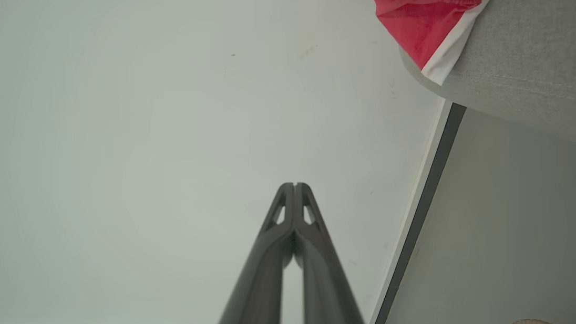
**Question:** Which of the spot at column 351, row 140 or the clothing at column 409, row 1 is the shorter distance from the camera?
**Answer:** The clothing at column 409, row 1.

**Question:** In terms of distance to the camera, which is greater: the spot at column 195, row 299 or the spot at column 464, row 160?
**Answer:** The spot at column 195, row 299.

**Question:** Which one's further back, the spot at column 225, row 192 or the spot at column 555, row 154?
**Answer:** The spot at column 225, row 192.

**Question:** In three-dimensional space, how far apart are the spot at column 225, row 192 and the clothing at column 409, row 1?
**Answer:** About 626 mm.

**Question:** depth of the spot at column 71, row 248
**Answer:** About 775 mm.

